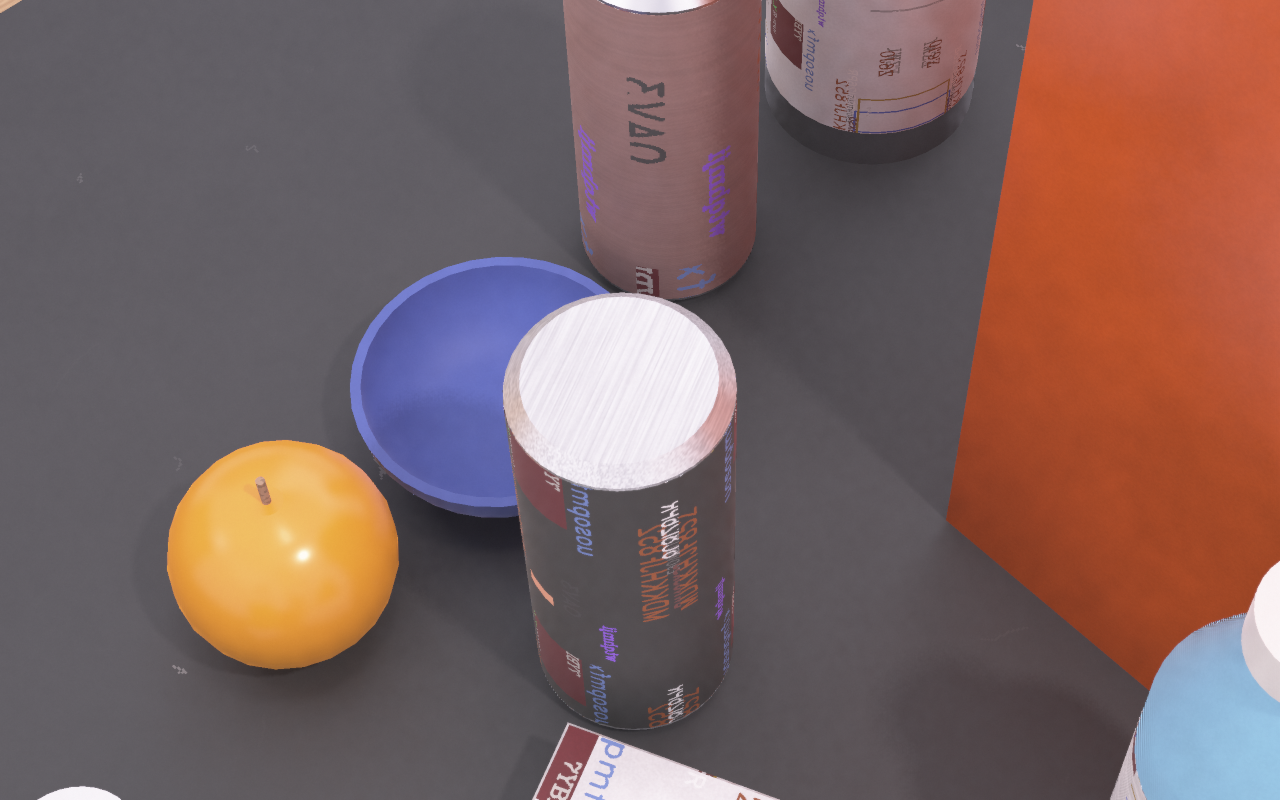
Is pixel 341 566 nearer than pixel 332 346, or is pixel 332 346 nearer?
pixel 341 566

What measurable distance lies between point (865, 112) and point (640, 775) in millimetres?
228

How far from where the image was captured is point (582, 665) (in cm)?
58.9

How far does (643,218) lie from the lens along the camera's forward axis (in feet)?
2.155

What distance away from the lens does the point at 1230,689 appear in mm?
464

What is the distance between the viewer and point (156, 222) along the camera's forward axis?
0.716 meters

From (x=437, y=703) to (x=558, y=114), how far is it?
0.207 meters

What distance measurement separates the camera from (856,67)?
0.683 m

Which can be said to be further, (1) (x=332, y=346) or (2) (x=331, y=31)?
(2) (x=331, y=31)

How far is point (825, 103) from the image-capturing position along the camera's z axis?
2.303 feet

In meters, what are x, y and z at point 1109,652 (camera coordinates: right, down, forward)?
(0.127, 0.068, 0.625)

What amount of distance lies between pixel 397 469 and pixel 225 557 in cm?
6.2

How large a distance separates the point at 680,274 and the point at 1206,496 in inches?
7.63

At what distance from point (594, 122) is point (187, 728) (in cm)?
19.8

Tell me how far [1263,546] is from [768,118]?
0.255 metres

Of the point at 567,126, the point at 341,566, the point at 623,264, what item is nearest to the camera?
the point at 341,566

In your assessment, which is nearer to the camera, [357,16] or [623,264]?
[623,264]

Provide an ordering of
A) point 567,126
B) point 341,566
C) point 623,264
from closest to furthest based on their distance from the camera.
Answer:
point 341,566
point 623,264
point 567,126

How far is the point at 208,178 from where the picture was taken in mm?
725

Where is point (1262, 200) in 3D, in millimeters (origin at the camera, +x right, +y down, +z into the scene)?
(123, -39, 455)

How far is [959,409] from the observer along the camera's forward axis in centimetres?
67.1

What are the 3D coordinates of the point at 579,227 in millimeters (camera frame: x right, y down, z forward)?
(-19, -53, 710)

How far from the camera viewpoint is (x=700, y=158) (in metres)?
0.636
